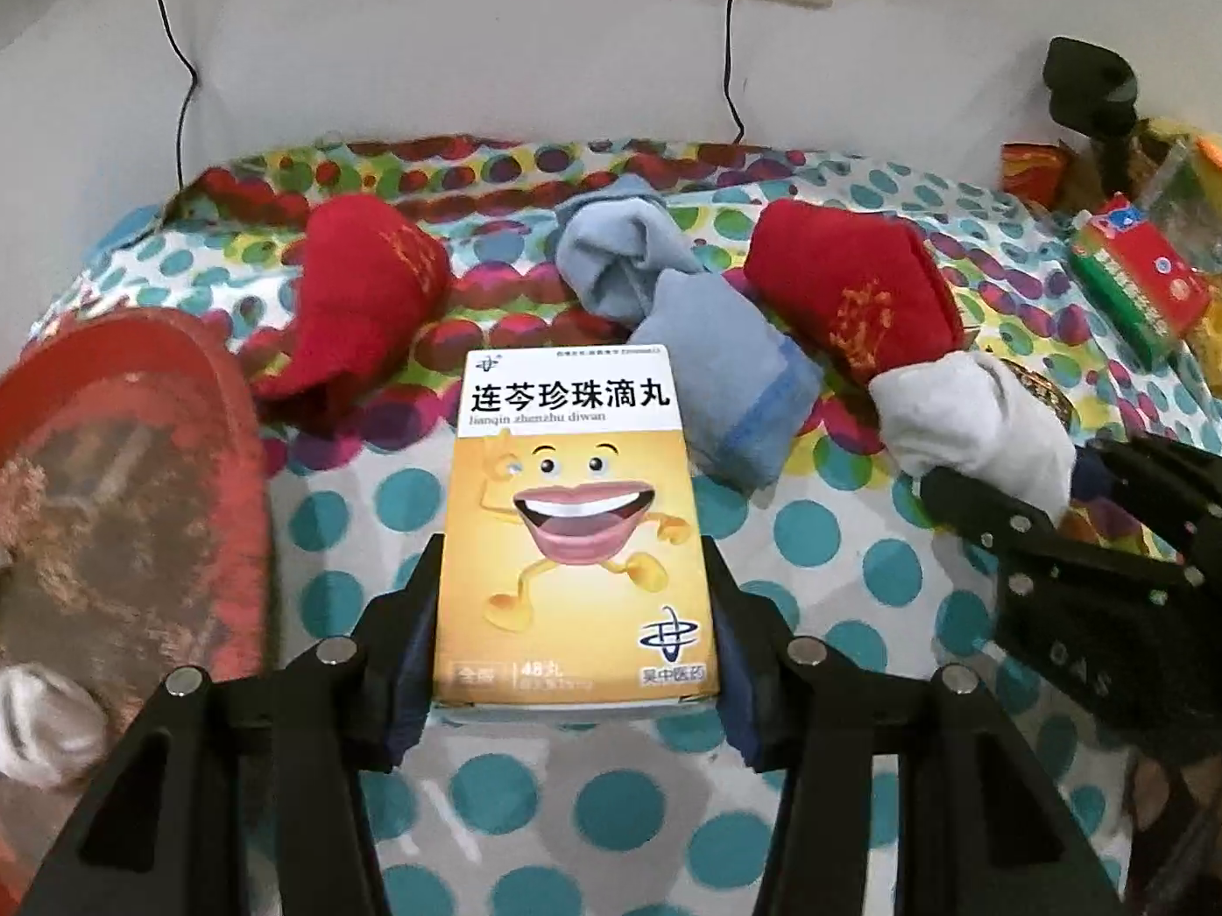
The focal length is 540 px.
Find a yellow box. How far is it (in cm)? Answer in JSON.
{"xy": [572, 582], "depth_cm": 9.3}
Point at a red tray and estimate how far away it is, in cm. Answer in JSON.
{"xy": [139, 396], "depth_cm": 21.6}
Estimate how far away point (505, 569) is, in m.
0.095
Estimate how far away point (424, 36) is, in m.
0.263
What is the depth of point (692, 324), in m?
0.171
